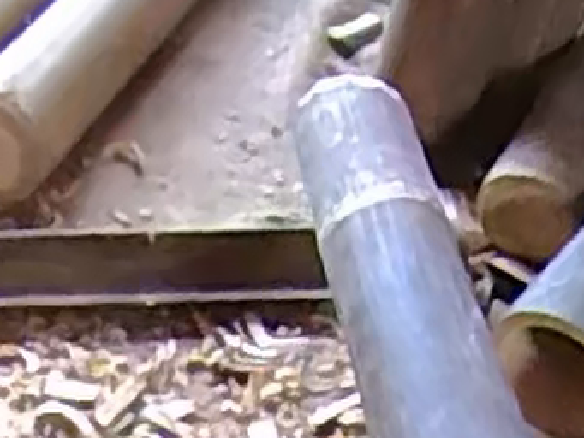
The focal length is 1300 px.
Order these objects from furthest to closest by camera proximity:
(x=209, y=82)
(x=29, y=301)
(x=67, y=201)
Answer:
(x=209, y=82)
(x=67, y=201)
(x=29, y=301)

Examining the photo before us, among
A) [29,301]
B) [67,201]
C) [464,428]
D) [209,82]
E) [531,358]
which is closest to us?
[464,428]

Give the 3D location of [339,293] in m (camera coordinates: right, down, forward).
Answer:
(0.022, 0.034, 0.591)

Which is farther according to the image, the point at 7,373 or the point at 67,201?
the point at 67,201

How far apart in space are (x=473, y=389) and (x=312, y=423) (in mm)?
174

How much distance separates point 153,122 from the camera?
858 mm

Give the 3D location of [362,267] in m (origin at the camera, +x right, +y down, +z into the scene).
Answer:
(0.032, 0.022, 0.584)

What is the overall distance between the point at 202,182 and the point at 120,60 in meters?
0.125

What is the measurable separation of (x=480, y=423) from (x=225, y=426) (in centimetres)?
19.8

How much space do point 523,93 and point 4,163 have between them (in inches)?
13.02

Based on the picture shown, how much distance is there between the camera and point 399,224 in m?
0.604

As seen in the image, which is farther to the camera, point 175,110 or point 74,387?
point 175,110

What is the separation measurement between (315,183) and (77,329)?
0.168 m

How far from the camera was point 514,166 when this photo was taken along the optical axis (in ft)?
2.452

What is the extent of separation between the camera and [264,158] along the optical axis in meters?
0.846

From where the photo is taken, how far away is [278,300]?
74.0 centimetres

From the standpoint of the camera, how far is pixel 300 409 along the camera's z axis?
69.3 cm

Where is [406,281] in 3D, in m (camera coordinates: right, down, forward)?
(0.051, 0.028, 0.574)

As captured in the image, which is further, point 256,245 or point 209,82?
point 209,82

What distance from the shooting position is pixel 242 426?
0.685 metres

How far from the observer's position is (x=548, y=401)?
0.666m

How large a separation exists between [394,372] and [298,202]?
0.921 feet

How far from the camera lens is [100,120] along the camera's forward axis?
859 mm
